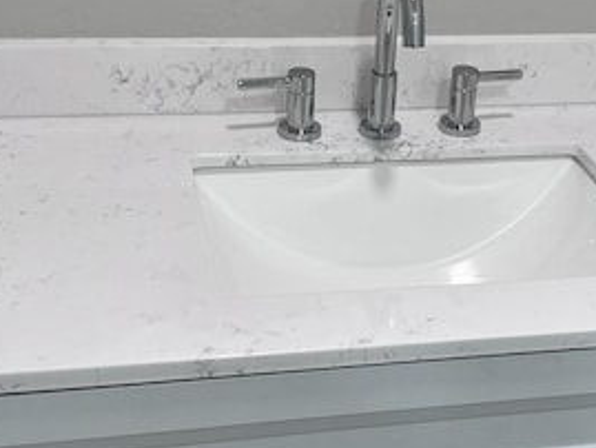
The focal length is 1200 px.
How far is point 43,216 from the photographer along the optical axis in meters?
1.22

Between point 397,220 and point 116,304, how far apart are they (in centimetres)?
44

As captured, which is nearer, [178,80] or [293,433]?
[293,433]

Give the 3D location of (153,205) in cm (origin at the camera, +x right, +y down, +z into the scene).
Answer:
(-15, -2, 125)

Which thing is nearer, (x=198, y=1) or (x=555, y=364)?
(x=555, y=364)

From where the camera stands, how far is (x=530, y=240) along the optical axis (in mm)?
1373

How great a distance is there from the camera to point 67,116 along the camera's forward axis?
56.2 inches

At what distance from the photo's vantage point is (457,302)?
1078 mm

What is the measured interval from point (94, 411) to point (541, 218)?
611mm

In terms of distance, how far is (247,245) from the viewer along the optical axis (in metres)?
1.33

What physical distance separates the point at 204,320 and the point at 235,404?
8cm

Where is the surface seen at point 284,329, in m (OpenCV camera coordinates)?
(-0.01, 0.09, 1.03)

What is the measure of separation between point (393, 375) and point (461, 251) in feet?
1.24

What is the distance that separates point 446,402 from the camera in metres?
1.06

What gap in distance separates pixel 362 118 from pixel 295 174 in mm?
131

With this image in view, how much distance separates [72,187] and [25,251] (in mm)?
144

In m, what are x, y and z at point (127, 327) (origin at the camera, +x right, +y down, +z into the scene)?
(-0.14, 0.09, 1.03)

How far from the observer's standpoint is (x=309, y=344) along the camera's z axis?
101cm

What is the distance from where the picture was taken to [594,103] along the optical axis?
1.53m

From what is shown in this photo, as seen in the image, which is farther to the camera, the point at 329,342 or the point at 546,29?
the point at 546,29

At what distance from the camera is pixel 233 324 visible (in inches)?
40.7
